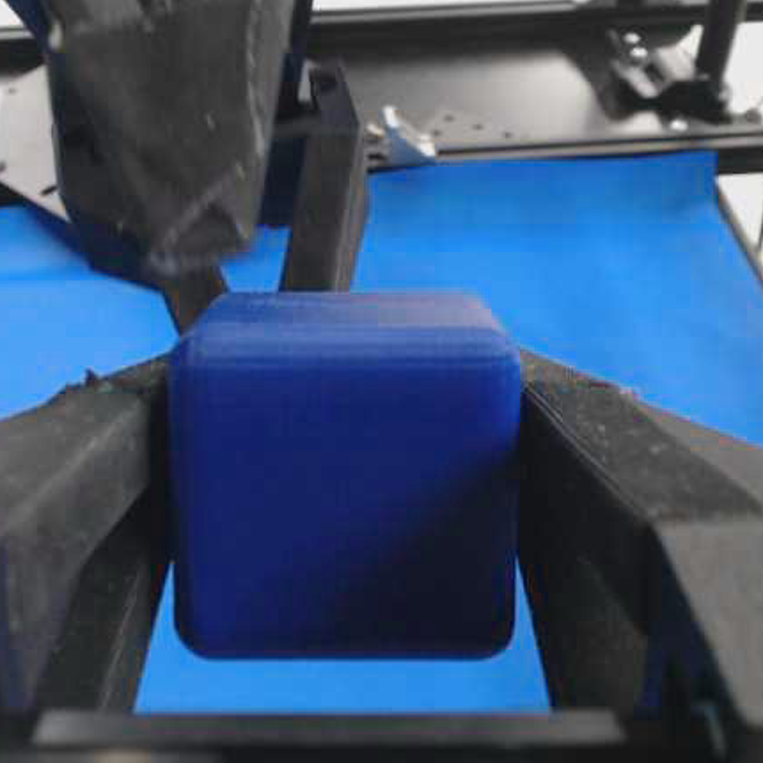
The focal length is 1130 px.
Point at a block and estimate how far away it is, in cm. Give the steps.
Location: (345, 471)
Endpoints: (171, 474), (515, 474)
Span in the image = 515 - 171 = 344 px
Real span ≈ 4.4 cm
Distance = focal length · real span / span in the image = 1130 · 4.4 / 344 = 14.5 cm
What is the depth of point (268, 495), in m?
0.146
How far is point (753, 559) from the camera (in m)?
0.088
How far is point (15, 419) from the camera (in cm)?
12.4
